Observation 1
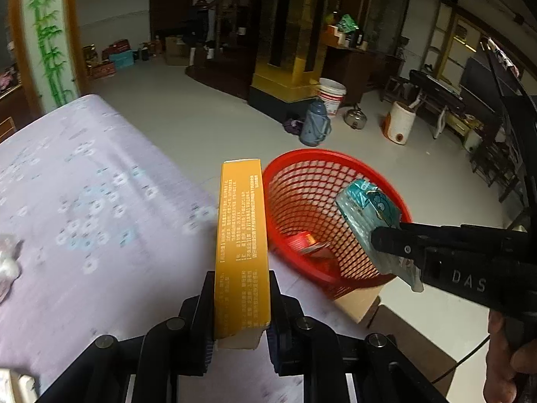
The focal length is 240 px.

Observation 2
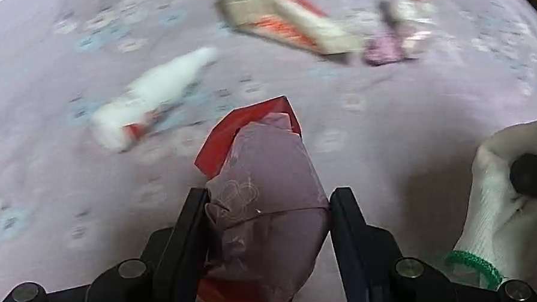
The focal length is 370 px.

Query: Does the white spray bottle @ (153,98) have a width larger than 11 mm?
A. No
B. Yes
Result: B
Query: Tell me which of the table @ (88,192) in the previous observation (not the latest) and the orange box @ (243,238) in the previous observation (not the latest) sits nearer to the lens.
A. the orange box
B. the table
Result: A
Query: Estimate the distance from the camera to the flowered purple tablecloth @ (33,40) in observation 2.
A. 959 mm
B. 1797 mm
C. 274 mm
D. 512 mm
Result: C
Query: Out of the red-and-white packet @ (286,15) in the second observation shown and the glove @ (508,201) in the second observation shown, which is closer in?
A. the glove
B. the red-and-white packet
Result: A
